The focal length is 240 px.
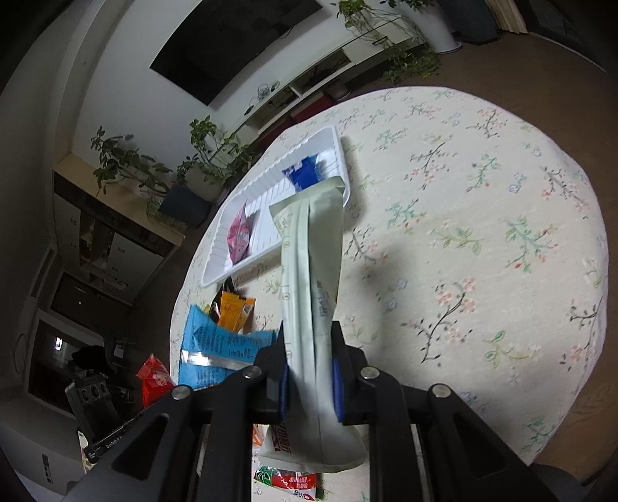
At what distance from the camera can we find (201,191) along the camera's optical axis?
2.092m

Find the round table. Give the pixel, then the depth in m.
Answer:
[483,231], 0.141 m

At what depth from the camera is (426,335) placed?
143mm

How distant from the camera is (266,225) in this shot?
0.359 meters

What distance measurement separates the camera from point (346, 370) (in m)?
0.076

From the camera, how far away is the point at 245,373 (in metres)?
0.073

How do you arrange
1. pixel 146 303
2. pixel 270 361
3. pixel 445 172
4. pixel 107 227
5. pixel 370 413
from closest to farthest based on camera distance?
pixel 370 413 < pixel 270 361 < pixel 445 172 < pixel 107 227 < pixel 146 303

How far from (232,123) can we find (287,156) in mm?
1988

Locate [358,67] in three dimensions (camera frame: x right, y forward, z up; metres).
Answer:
(0.386, 1.348, 1.592)

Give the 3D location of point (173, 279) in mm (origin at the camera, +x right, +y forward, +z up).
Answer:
(-1591, 2442, -134)

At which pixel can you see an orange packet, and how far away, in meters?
[232,309], 0.266 meters

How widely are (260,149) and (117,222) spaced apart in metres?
2.245

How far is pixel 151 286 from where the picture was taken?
10.765 ft

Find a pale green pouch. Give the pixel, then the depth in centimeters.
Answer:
(311, 278), 10.0 centimeters

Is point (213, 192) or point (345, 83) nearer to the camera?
point (345, 83)

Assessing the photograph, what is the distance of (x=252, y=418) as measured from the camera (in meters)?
0.061

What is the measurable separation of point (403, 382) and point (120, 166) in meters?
2.916

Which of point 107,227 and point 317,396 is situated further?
point 107,227

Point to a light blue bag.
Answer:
[216,347]

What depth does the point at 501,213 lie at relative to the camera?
0.133m

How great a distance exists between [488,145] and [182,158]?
2579 mm
